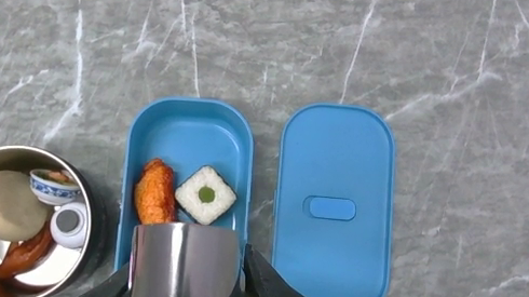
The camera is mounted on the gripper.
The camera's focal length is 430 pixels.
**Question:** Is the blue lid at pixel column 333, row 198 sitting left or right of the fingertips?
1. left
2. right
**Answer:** 2.

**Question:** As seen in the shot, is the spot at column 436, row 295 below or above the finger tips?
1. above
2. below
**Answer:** 2.

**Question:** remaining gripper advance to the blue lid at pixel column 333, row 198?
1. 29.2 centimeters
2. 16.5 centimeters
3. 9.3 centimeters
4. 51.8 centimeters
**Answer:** 2.

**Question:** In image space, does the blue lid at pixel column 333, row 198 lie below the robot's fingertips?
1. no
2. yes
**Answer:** 1.

